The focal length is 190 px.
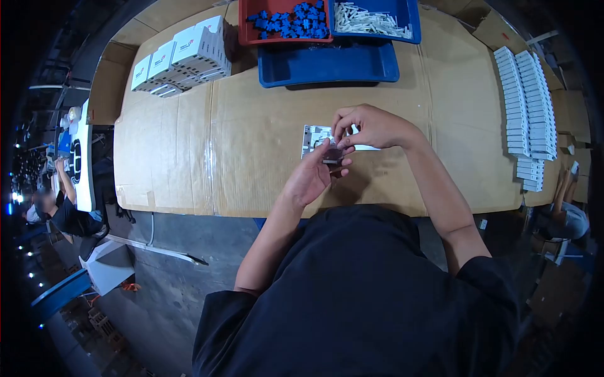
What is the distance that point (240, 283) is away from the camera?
390 mm

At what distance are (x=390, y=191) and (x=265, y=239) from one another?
0.331m

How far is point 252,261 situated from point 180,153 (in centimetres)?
39.5

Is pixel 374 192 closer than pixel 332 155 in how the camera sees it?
No

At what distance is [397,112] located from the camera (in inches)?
17.31

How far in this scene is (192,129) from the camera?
48.3cm

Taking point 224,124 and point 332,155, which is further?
point 224,124

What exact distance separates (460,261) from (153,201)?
0.862 metres

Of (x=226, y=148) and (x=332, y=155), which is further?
(x=226, y=148)

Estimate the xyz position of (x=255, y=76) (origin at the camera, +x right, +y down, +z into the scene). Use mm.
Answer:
(-142, -321, 447)

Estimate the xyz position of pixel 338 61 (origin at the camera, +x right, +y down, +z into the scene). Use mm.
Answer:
(81, -342, 413)

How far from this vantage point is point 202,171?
50.2cm

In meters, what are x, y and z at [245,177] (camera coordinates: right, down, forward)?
(-0.165, -0.044, 0.498)

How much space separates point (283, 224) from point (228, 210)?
0.213 metres

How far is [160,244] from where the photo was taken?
4.497 feet

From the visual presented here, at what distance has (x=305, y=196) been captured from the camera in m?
0.393

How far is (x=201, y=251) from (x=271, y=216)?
1.293 meters

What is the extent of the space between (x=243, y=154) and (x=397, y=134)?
376 mm

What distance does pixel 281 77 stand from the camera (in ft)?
1.422

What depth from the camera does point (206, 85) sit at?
1.494 feet

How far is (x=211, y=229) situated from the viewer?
1312 mm
